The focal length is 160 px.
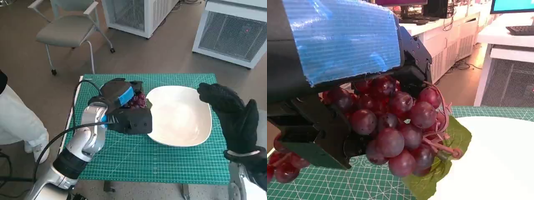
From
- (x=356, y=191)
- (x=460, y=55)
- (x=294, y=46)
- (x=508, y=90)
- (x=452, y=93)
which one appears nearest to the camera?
(x=294, y=46)

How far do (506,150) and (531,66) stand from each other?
3.333 feet

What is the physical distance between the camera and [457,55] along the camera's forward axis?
6.789ft

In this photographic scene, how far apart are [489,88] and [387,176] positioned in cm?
116.0

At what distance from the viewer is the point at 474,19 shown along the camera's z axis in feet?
6.99

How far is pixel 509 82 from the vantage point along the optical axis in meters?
1.10

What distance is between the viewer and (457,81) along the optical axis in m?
1.82

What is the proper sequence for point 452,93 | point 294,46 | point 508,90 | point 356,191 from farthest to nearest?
point 452,93 > point 508,90 > point 356,191 > point 294,46

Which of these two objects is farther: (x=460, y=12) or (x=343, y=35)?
(x=460, y=12)

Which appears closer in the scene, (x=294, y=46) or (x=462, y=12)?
(x=294, y=46)

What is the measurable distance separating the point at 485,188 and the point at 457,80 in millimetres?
1730

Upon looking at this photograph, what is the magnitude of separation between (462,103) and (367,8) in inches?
57.85

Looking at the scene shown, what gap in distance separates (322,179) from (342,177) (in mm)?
32

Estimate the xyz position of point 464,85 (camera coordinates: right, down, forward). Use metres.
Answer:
(0.684, -0.167, 1.718)

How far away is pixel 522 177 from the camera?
0.782 ft

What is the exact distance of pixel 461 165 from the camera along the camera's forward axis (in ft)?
0.85

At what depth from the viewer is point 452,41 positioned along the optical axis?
178.7 centimetres

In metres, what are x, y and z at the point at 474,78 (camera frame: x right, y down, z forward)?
(0.856, -0.262, 1.859)

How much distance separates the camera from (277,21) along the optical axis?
0.05 metres

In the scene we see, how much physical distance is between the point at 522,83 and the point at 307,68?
1327 mm

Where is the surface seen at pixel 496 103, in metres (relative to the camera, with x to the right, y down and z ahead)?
(0.721, 0.018, 1.210)

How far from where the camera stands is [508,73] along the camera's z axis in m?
1.08

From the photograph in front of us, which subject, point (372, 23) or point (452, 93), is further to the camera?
point (452, 93)
